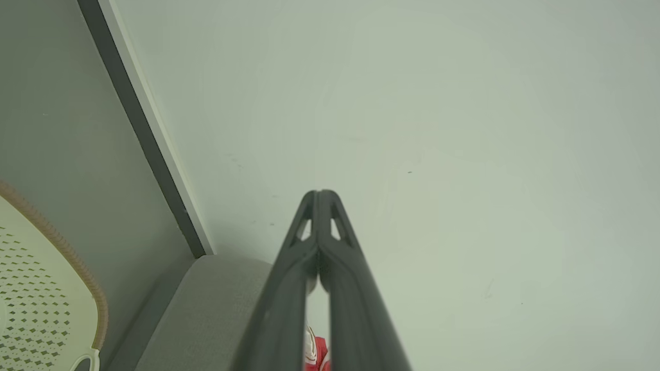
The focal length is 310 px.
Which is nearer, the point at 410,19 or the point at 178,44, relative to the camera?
the point at 410,19

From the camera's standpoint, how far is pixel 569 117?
19.05 inches

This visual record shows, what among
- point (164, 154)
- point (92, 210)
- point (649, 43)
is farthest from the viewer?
point (164, 154)

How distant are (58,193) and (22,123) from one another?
0.12 metres

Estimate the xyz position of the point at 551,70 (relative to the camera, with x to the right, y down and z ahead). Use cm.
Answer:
(32.4, -16.8, 45.4)

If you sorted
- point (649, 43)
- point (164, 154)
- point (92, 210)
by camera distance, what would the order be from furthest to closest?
point (164, 154) → point (92, 210) → point (649, 43)

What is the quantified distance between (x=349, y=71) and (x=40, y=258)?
0.49m

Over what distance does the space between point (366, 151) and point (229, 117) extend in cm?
28.0

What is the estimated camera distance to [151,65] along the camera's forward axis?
1.818 ft

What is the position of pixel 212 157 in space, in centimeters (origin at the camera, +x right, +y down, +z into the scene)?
(-25.2, -6.1, 65.6)

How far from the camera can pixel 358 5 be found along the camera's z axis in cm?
46.5

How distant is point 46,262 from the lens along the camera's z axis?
12.90 inches

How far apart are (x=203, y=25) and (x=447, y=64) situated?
40.9 cm

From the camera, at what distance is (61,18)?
1.599 feet

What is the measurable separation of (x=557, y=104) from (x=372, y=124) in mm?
282

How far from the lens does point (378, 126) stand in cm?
54.8

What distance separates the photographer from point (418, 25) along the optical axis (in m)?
0.46

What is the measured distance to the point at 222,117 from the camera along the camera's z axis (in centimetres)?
61.0

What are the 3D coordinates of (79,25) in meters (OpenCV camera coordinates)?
(-0.450, -0.290, 0.521)

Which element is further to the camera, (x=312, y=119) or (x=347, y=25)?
(x=312, y=119)

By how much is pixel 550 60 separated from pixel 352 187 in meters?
0.37

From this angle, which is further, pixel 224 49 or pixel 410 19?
pixel 224 49

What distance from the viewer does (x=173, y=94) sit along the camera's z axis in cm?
58.3
